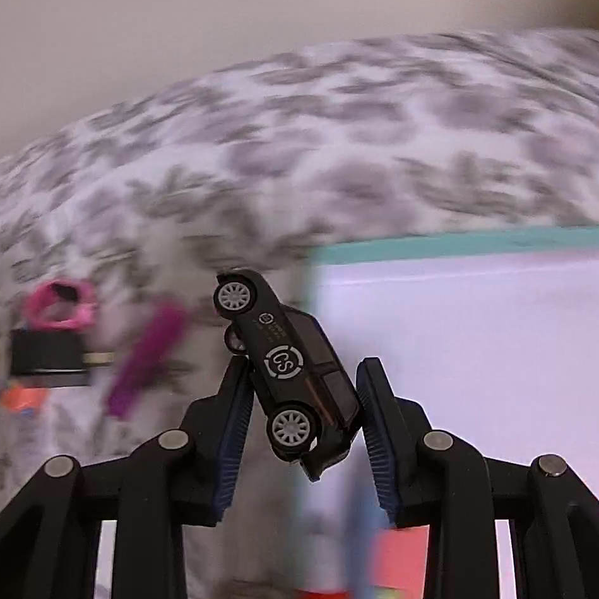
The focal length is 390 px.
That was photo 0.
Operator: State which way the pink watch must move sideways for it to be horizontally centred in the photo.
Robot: Right
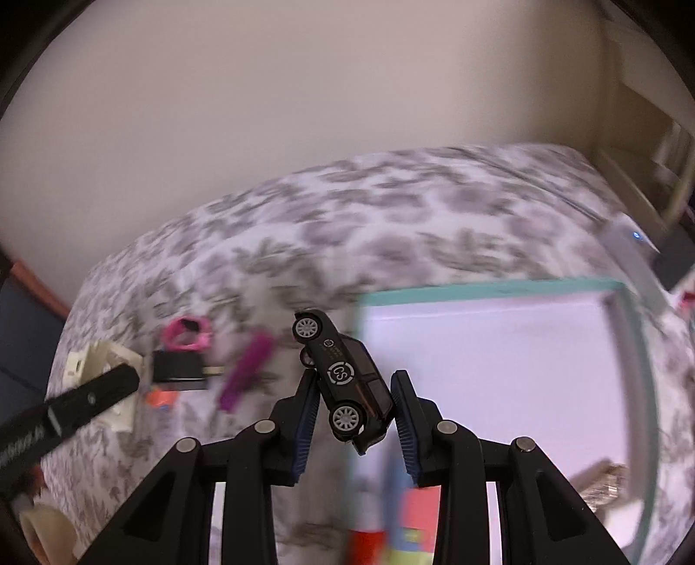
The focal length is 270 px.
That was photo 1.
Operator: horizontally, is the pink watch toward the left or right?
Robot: Left
